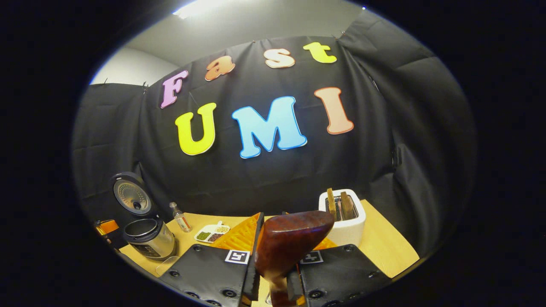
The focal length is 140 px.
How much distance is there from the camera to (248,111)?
0.669 m

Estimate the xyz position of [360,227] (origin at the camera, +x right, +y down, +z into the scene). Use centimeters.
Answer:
(19.7, 18.4, 22.9)

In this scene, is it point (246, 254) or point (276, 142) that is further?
point (276, 142)

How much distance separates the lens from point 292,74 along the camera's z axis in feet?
2.156

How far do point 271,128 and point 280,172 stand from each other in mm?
247

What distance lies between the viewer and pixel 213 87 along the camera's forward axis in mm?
669

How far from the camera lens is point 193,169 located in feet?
2.287

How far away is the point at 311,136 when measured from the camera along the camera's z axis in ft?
2.144

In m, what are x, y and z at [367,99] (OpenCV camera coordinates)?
(0.543, -0.376, 0.600)

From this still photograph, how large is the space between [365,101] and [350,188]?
577 mm

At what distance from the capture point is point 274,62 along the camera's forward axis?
2.209 ft

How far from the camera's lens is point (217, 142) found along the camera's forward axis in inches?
26.93

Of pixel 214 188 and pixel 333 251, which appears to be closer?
pixel 333 251

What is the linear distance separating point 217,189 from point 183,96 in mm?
732

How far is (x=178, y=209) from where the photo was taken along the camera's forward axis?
50.3 cm

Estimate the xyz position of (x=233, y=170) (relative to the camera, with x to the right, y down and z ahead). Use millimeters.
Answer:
(-212, 82, 684)

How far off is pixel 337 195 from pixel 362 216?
0.136 meters

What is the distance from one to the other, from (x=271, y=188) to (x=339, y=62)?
1008mm

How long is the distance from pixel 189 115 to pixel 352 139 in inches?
37.44

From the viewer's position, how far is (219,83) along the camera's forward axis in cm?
66.6

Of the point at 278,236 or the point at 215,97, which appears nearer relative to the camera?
the point at 278,236
